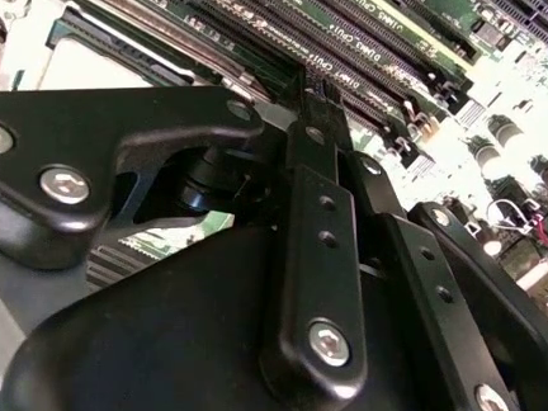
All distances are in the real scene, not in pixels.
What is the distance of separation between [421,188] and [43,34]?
0.421 feet

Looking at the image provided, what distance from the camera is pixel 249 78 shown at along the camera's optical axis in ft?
0.493

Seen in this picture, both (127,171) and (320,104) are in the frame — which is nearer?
(127,171)

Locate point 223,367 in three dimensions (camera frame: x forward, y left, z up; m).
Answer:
(0.066, 0.007, -0.021)

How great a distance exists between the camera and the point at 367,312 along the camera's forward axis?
89 millimetres

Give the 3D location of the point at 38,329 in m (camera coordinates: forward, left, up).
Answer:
(0.061, 0.029, -0.015)

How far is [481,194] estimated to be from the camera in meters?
0.175

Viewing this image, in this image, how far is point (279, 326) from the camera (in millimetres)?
68

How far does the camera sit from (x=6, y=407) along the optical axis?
0.179 feet

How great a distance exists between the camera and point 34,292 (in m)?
0.069

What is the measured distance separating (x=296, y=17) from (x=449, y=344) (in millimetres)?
99

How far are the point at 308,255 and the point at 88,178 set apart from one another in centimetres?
3.7

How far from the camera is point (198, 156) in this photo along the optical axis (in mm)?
112

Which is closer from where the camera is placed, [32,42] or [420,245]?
[420,245]

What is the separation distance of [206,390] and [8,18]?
0.414ft

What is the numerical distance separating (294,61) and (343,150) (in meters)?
0.036

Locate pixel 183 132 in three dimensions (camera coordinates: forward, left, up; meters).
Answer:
(0.101, 0.018, 0.015)

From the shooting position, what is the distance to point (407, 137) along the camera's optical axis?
151 millimetres

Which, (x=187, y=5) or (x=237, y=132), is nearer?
(x=237, y=132)

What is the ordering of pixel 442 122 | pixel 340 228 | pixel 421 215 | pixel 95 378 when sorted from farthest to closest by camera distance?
1. pixel 442 122
2. pixel 421 215
3. pixel 340 228
4. pixel 95 378

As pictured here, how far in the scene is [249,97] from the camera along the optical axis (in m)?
0.152

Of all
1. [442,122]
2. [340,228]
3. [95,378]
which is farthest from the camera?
[442,122]
